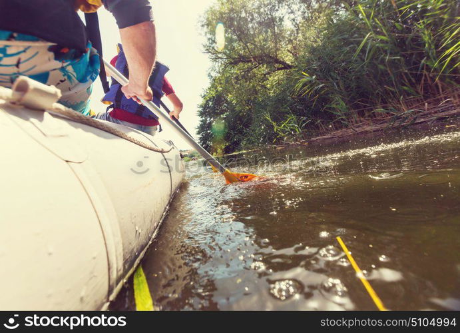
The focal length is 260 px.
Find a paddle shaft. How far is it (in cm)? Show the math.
Location: (168, 120)
Edge pixels: (104, 62), (224, 172)
Apparent span = sqrt((224 - 104)^2 + (172 - 62)^2) = 163 px
Physical span: about 86.9 cm
Distance = focal length * physical span / apparent span = 260 * 86.9 / 163 = 138.6 cm
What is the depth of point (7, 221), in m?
0.42
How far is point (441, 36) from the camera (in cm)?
206.9
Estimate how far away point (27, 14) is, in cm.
66.0
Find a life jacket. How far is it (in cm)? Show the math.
Location: (130, 102)
Edge pixels: (102, 101), (168, 70)
Apparent span = sqrt((168 - 102)^2 + (101 - 70)^2) = 73 px
Physical span: about 41.8 cm
Distance = focal length * physical span / apparent span = 260 * 41.8 / 73 = 148.9 cm
